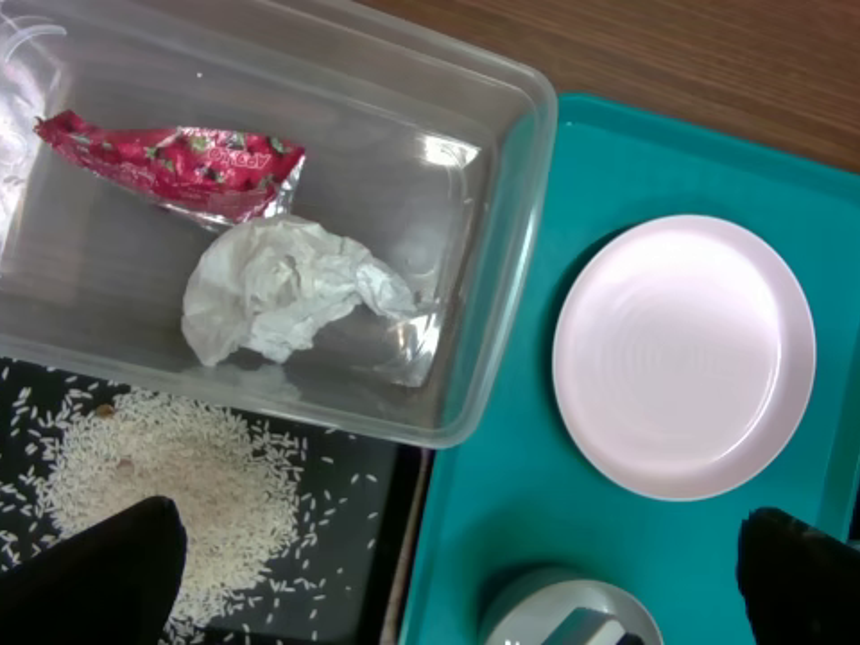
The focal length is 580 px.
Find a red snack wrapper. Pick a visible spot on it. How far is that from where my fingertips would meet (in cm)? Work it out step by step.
Where the fingertips would meet: at (459, 530), depth ~ 9.5 cm
Red snack wrapper: at (217, 172), depth ~ 32.6 cm
Forward = object depth - fingertip depth = 32.6 - 9.5 = 23.1 cm
Right of the fingertips ~ -13.9 cm
Down from the fingertips ~ -11.9 cm
Distance = sqrt(forward**2 + right**2 + down**2) = sqrt(23.1**2 + (-13.9)**2 + (-11.9)**2) = 29.5 cm
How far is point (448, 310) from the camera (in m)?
0.37
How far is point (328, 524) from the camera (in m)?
0.36
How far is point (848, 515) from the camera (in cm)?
41.2
